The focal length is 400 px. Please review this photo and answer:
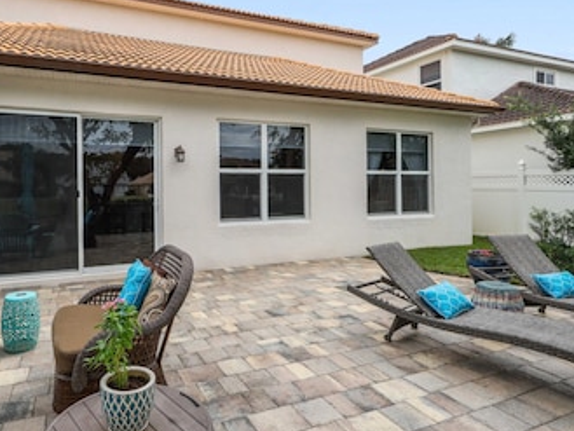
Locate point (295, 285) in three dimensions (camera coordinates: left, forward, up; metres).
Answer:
(-0.03, 6.43, -1.04)

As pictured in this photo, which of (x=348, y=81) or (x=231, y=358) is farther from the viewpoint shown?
(x=348, y=81)

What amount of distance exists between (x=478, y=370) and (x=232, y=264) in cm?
448

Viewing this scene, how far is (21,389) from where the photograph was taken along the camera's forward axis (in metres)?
2.96

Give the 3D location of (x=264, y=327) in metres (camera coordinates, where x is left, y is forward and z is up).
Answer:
(0.33, 4.62, -1.22)

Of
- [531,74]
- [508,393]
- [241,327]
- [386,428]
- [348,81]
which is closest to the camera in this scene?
[386,428]

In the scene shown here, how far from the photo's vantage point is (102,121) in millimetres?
6104

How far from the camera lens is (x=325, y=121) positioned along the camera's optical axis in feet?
27.4

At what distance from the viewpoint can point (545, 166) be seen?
12.9 metres

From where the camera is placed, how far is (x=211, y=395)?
3.14 metres

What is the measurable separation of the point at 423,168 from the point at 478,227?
3.33 m

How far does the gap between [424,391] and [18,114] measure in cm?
620

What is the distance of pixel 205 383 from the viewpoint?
130 inches

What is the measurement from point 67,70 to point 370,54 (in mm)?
20870

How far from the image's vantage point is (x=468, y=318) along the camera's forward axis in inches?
157

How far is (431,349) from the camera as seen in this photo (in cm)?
432

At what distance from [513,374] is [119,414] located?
3376mm

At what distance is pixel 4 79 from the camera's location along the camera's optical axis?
517 cm

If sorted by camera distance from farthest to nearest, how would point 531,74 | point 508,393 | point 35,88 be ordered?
1. point 531,74
2. point 35,88
3. point 508,393

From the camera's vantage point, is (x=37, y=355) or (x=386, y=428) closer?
(x=386, y=428)

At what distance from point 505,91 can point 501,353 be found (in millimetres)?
16190

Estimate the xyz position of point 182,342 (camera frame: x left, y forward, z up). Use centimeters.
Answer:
(111, 403, -126)

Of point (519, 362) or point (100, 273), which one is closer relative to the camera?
point (519, 362)
